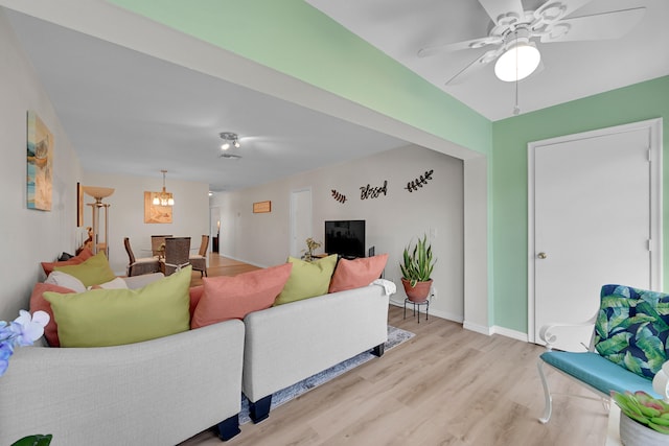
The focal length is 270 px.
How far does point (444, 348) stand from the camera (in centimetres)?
270

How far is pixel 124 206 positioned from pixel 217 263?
9.27 feet

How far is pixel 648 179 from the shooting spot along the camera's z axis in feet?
7.22

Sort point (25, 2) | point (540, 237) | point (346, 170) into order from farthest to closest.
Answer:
point (346, 170) → point (540, 237) → point (25, 2)

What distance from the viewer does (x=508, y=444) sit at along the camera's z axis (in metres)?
1.54

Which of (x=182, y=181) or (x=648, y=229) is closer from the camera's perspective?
(x=648, y=229)

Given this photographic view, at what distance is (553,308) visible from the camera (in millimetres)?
2674

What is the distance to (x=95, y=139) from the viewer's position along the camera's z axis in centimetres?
361

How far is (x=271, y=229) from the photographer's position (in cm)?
700

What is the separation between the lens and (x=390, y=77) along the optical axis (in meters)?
1.92

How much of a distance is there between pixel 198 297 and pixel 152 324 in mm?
338

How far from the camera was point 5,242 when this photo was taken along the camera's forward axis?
139cm

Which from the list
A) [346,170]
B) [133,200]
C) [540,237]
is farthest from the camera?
[133,200]

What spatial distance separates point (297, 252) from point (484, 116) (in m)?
4.59

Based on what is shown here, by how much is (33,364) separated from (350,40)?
219 centimetres

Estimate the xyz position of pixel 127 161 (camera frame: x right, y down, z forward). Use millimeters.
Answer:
(-3687, -1096, 4812)

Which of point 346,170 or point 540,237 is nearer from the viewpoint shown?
point 540,237

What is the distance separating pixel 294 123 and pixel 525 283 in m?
3.08

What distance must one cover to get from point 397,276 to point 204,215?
5.62m

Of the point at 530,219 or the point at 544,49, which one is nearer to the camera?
the point at 544,49

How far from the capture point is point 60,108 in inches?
104

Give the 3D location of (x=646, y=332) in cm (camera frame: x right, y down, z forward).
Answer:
(181, 64, 157)

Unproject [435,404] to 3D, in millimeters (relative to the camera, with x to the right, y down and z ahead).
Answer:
(696, 1255, 1869)
